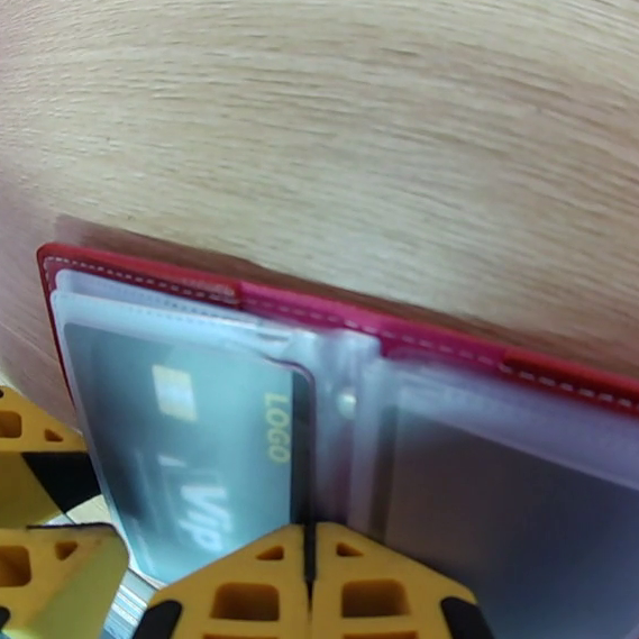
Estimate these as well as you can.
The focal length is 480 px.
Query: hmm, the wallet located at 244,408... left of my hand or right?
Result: Left
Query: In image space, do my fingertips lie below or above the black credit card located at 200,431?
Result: Below
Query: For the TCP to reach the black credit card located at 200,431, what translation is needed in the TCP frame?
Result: 0.023 m to the left, 0.024 m up, 0.009 m forward
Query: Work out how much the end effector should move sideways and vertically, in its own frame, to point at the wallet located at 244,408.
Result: 0.013 m to the left, 0.032 m up
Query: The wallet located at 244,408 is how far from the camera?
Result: Approximately 0.081 m
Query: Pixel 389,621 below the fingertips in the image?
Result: Yes
